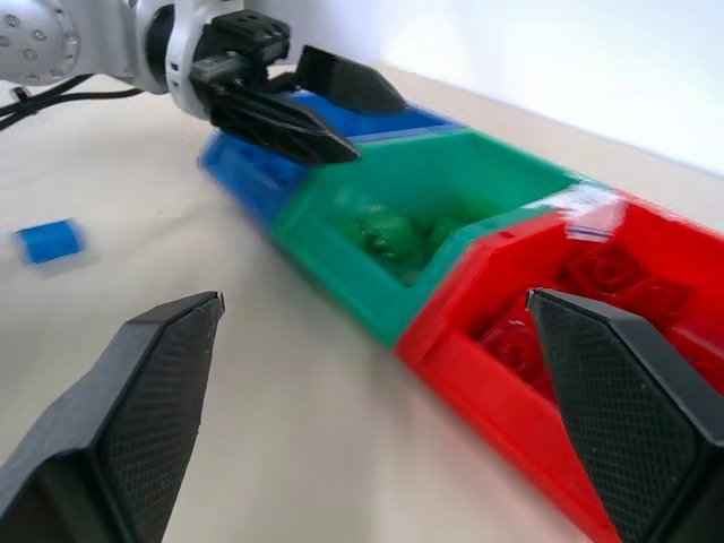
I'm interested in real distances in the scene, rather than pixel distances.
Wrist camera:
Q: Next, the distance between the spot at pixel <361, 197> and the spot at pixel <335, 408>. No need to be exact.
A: about 14 centimetres
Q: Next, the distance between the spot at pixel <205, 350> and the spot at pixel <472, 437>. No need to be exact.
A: about 16 centimetres
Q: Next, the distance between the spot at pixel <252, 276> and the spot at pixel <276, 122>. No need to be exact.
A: about 11 centimetres
